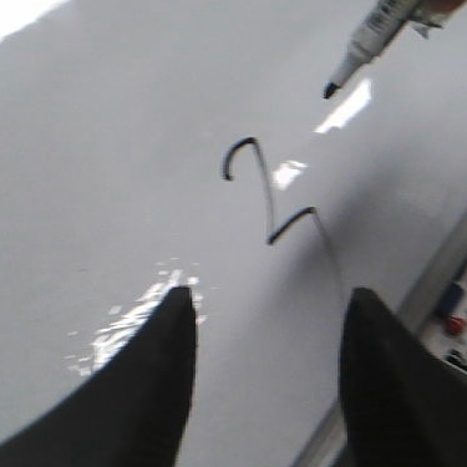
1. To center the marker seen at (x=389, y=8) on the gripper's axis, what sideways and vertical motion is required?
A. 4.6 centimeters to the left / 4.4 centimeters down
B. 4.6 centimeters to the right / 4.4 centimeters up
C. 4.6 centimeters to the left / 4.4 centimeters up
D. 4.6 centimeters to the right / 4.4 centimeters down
B
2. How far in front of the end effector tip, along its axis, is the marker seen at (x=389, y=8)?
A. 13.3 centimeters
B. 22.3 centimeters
A
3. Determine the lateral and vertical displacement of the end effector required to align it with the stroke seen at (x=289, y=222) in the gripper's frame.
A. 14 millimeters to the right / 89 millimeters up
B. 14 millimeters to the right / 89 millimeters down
B
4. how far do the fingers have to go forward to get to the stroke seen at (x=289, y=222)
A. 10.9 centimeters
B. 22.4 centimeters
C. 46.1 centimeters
B
